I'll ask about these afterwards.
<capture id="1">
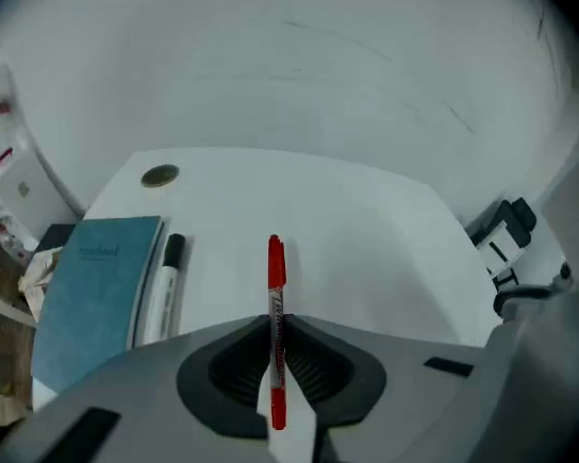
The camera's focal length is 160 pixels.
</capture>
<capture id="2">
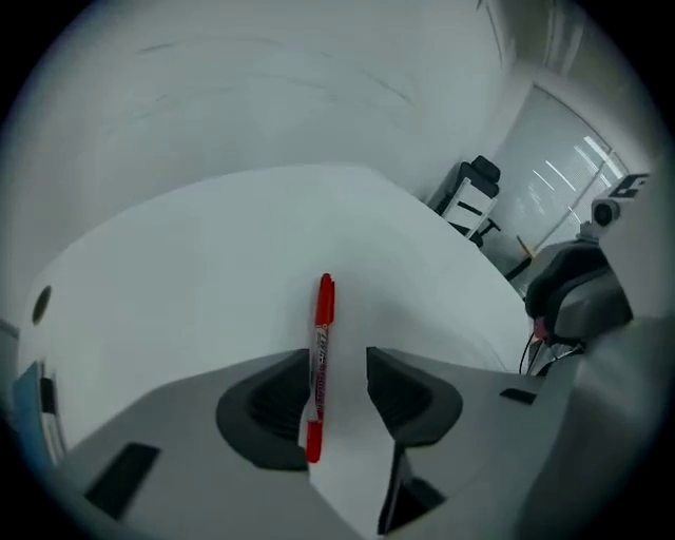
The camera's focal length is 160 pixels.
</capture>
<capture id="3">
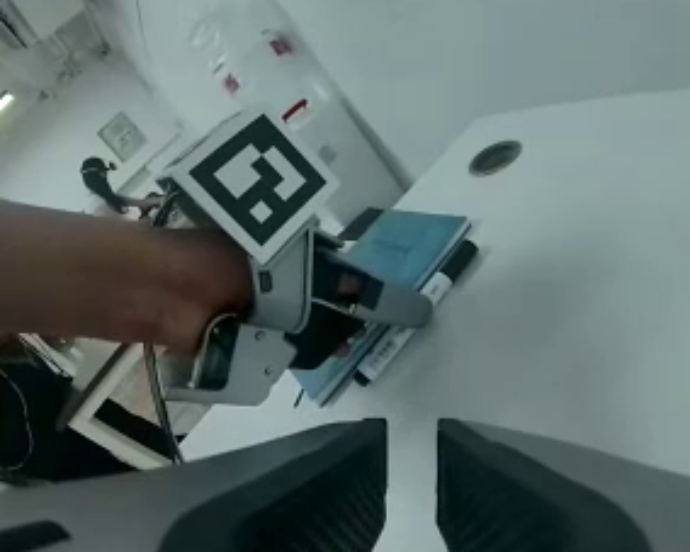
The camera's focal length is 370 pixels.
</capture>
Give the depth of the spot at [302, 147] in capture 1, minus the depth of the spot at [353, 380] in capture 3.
11.2cm

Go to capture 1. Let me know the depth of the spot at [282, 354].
Around 9.6cm

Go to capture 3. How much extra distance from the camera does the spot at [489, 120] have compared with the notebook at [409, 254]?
Around 11.8cm

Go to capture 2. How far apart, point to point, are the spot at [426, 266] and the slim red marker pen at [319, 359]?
Around 19.2cm

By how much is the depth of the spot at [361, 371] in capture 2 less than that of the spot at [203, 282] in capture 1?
2.4cm

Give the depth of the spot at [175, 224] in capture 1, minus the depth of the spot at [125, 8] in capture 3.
-219.8cm

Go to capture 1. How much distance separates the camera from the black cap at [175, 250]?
Around 13.8cm

